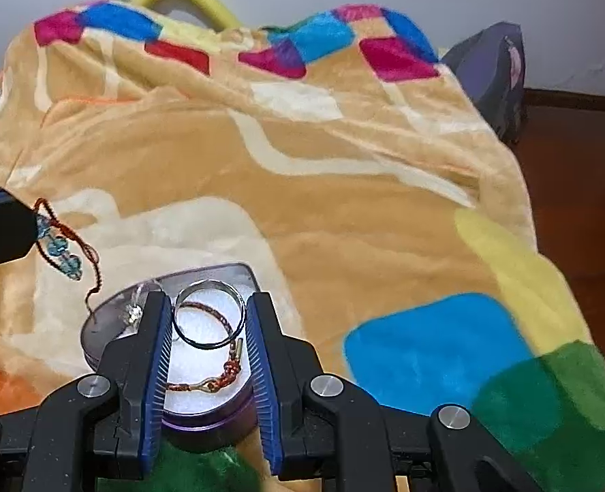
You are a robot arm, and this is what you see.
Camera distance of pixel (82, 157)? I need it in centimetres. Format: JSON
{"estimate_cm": 32.8}
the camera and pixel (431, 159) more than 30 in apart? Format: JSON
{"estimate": false}
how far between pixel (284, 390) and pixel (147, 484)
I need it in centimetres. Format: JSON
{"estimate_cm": 13.6}
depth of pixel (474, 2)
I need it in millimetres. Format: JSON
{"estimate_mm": 1254}
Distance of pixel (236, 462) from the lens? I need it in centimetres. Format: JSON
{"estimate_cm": 17.2}
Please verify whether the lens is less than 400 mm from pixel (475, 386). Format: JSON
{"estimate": true}
